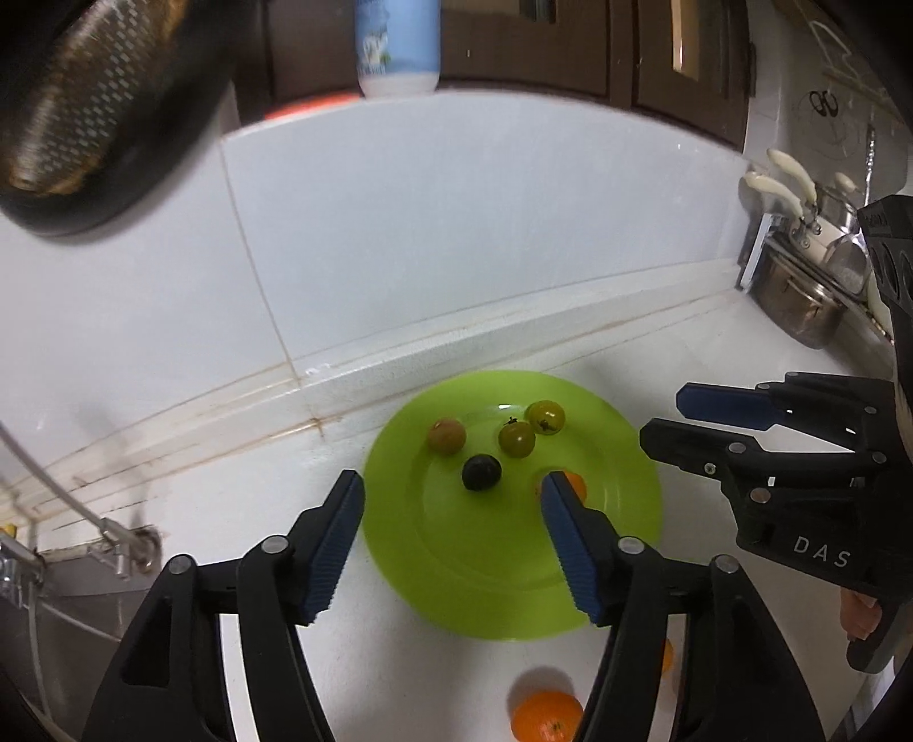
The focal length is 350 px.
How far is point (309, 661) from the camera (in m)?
0.158
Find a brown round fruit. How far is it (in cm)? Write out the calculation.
Location: (448, 434)
Endpoints: (427, 437), (465, 437)
Size in the image = 465 − 427 = 38 px
Real size ≈ 2.8 cm
Distance from the camera = focal length × real size ÷ size in the image = 350 × 2.8 ÷ 38 = 25.8 cm
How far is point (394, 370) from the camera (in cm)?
29.8
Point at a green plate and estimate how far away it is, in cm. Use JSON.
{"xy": [473, 560], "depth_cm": 20.7}
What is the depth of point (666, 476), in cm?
24.3
